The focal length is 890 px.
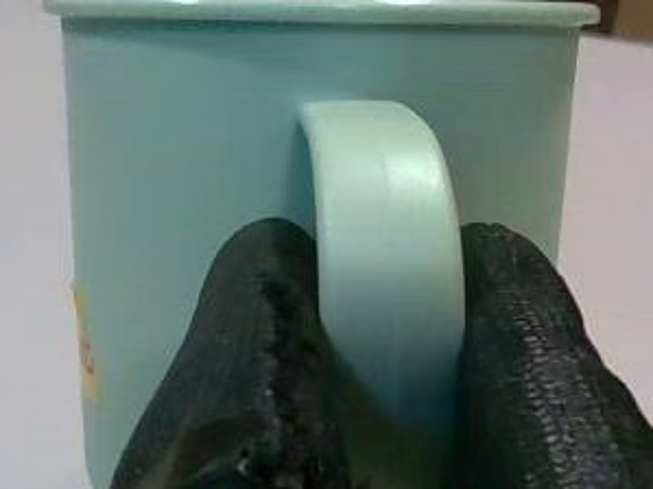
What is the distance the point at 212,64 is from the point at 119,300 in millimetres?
40

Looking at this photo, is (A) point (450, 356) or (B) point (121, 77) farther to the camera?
(B) point (121, 77)

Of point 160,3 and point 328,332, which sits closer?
point 328,332

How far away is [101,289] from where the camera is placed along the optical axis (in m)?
0.129

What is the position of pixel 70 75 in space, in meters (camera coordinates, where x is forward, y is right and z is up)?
(0.123, -0.036, 0.024)

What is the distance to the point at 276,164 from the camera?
10.5cm

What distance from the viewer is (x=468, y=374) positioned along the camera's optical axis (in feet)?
0.246

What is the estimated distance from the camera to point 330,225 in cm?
7.6

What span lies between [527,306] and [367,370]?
0.049 feet

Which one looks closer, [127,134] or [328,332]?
[328,332]

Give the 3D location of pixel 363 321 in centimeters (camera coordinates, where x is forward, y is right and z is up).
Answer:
(7.4, 0.3, -0.6)

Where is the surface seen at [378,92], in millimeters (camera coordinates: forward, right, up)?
(105, 6, 18)

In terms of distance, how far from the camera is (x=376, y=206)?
0.076 metres

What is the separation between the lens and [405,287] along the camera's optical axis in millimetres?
74

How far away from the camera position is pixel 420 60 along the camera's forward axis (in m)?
0.105

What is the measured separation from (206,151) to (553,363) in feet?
0.171

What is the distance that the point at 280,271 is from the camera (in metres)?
0.080

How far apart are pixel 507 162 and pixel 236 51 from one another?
4.2 cm

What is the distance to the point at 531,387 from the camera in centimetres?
6.9

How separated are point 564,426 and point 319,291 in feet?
0.074

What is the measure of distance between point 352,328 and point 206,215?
0.041 meters
